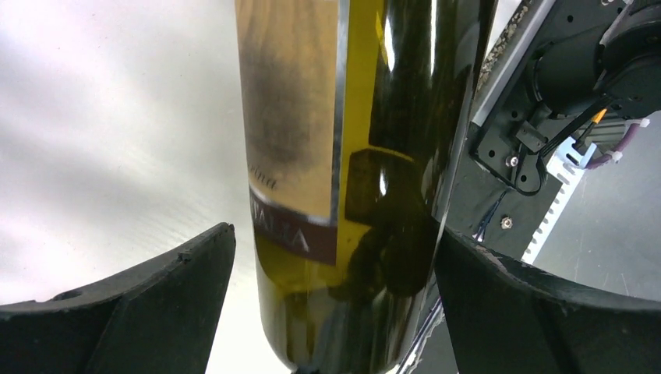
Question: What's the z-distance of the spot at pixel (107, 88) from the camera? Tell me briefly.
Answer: Relative to the camera, the spot at pixel (107, 88) sits at a depth of 22.1cm.

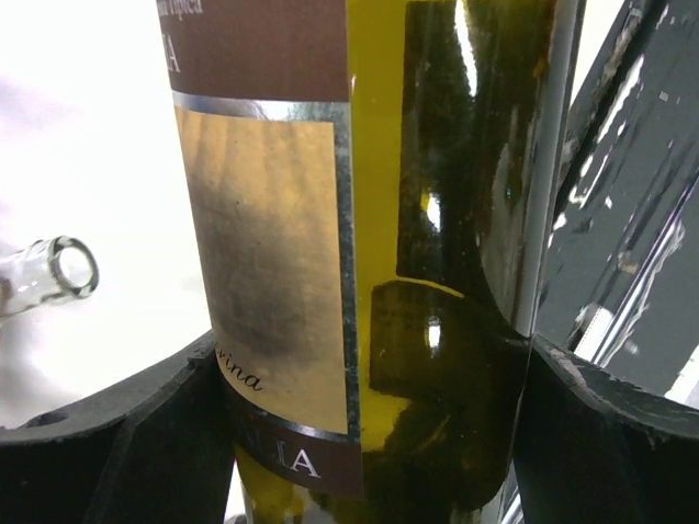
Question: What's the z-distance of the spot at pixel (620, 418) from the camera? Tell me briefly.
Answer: Relative to the camera, the spot at pixel (620, 418) sits at a depth of 6.7cm.

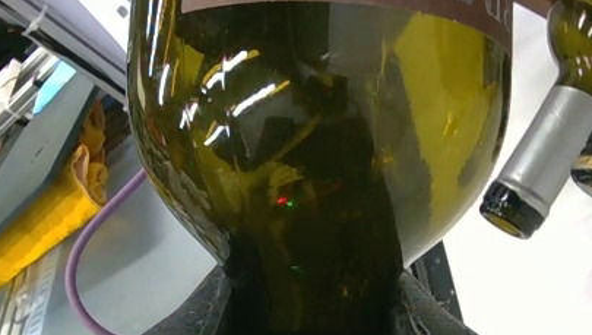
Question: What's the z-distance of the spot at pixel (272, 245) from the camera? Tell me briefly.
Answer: Relative to the camera, the spot at pixel (272, 245) sits at a depth of 10.3cm.

